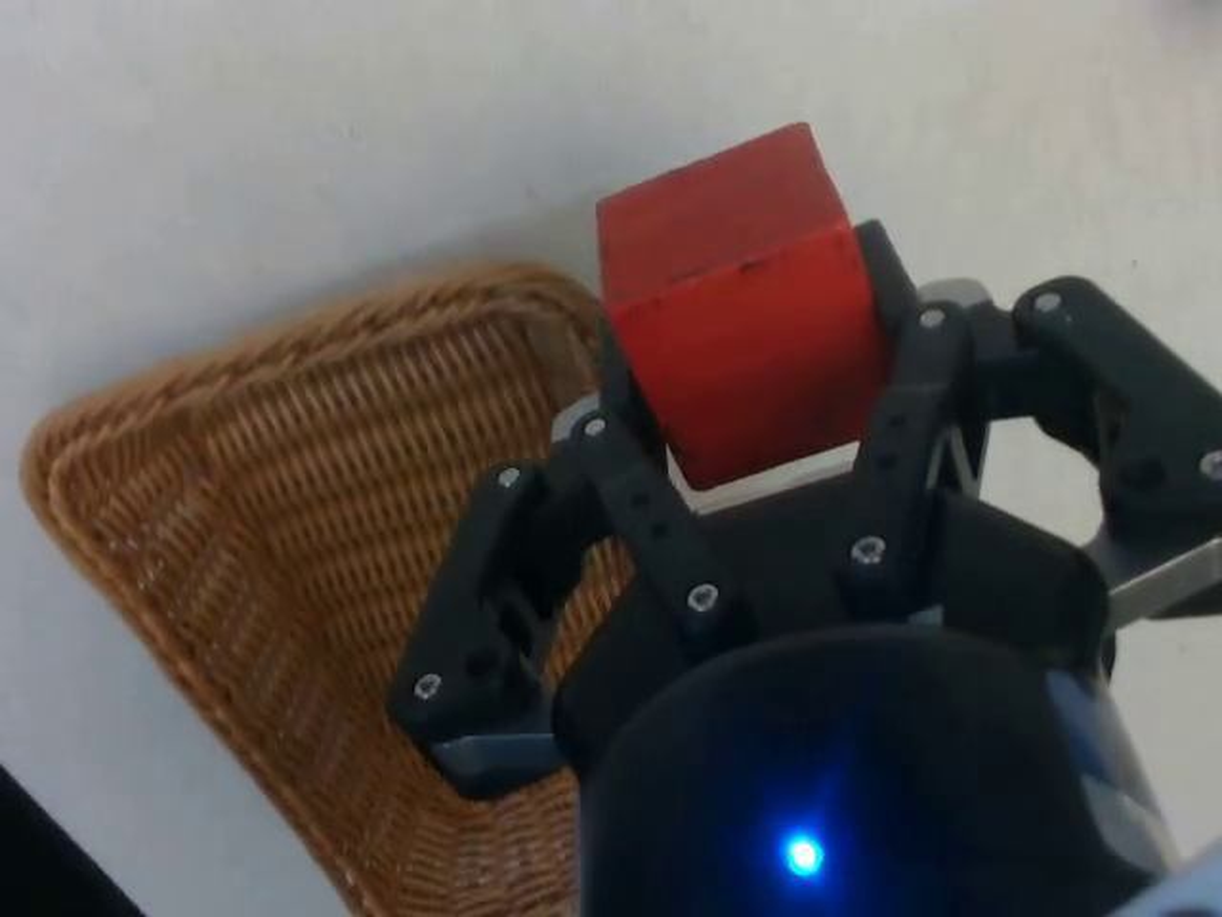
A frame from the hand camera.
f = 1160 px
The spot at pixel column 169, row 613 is 6 centimeters above the table.
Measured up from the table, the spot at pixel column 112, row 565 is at 7 centimeters.
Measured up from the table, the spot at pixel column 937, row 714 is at 29 centimeters.
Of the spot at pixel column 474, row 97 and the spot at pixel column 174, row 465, the spot at pixel column 474, row 97 is lower.
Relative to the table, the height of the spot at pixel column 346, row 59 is 0 centimeters.
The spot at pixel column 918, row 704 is 28 centimeters above the table.
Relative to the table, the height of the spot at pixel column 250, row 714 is 6 centimeters.
